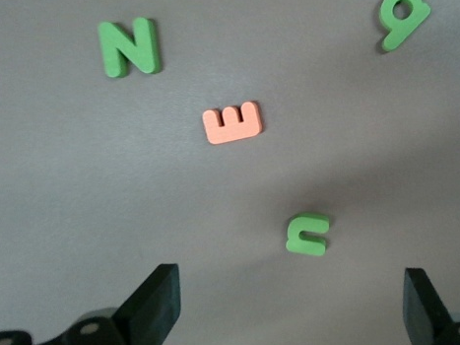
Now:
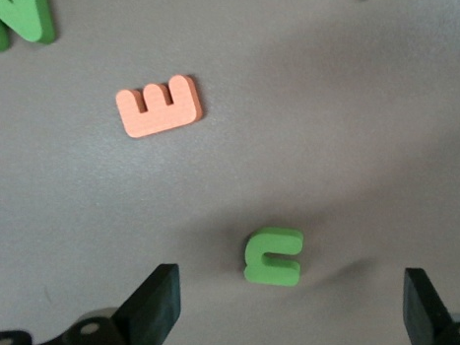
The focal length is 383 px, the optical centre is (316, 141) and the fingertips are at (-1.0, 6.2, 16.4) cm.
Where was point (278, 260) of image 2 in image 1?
[311, 237]
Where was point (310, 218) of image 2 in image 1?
[336, 207]
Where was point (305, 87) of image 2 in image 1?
[337, 113]
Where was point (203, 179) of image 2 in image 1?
[259, 176]
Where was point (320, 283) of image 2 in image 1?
[340, 254]
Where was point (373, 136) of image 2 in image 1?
[385, 150]
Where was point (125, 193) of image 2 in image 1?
[202, 183]
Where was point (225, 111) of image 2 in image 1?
[278, 128]
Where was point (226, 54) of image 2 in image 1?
[281, 87]
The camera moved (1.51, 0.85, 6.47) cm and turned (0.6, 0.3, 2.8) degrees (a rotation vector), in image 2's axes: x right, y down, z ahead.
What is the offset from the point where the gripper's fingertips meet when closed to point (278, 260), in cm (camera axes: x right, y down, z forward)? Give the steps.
Same point in image 1: (311, 237)
Lens distortion: small
Without the rotation = (311, 237) rotated by (-0.6, -0.3, -2.8) degrees = (314, 241)
Shift in x = 314 - 278 = 36 px
Pixels from centre = 314 - 316 = -2 px
Depth = (focal length * move right - pixels from centre * move ahead) / shift = (383 * 1.51 - (-2) * 6.47) / 36 = (578.33 - (-12.94)) / 36 = 591.27 / 36 = 16.4 cm
Right of the camera = (x - centre x) * depth / focal length = (278 - 316) * 16.4 / 383 = -1.6 cm
Down from the camera = (y - centre y) * depth / focal length = (260 - 141) * 16.4 / 383 = 5.1 cm
From the fingertips = (right, down, depth) - fingertips = (-1.6, 5.1, 16.4) - (-1.0, 6.2, 16.4) = (-0.6, -1.1, 0.0) cm
Between the fingers? maybe
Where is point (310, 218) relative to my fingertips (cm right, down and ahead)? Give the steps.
Same point in image 1: (336, 207)
Lens distortion: small
Without the rotation = (336, 207) rotated by (-0.6, -0.3, -2.8) degrees = (337, 210)
Shift in x = 337 - 310 = 27 px
Pixels from centre = 337 - 316 = 21 px
Depth = (focal length * move right - pixels from centre * move ahead) / shift = (383 * 1.51 - 21 * 6.47) / 27 = (578.33 - 135.87) / 27 = 442.46 / 27 = 16.4 cm
Right of the camera = (x - centre x) * depth / focal length = (310 - 316) * 16.4 / 383 = -0.3 cm
Down from the camera = (y - centre y) * depth / focal length = (218 - 141) * 16.4 / 383 = 3.3 cm
From the fingertips = (right, down, depth) - fingertips = (-0.3, 3.3, 16.4) - (-1.0, 6.2, 16.4) = (0.7, -2.9, 0.0) cm
Between the fingers? no
